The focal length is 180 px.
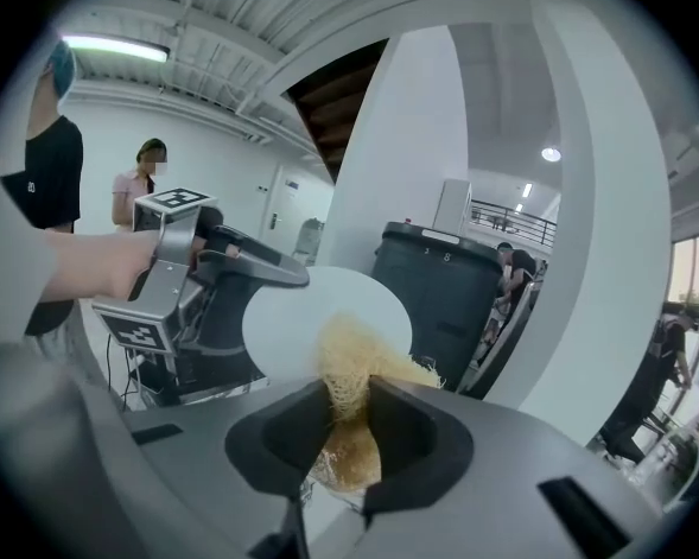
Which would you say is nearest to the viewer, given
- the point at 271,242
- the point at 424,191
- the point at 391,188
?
the point at 391,188

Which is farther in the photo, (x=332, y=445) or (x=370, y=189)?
(x=370, y=189)

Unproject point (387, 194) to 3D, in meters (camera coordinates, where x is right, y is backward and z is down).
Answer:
(0.212, -0.951, -0.485)

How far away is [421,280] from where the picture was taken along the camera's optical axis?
2.097 ft

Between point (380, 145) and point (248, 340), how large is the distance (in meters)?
0.987

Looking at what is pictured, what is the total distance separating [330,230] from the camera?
2.612ft

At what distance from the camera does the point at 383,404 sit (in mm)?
88

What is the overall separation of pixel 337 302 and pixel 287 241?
142.04 inches

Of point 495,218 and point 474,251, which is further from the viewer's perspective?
point 495,218

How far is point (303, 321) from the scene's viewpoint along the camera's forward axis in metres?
0.159

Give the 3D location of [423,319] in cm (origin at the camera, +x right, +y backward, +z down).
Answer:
(27.8, -63.4, 15.1)

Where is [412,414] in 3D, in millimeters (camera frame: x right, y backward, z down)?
(28, -66, 61)

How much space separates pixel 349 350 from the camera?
11.1 centimetres

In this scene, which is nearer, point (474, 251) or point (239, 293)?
point (239, 293)

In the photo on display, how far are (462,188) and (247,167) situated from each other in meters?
3.032

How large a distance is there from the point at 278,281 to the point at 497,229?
5.615 m

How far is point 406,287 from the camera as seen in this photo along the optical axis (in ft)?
2.198

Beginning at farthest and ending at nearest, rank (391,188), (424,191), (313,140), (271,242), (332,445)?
(271,242), (313,140), (424,191), (391,188), (332,445)

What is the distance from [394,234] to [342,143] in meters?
1.759

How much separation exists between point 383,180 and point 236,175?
8.822 ft

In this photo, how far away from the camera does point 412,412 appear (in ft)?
0.216

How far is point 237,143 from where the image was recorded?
2.132 metres

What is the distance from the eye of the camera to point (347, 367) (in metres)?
0.106
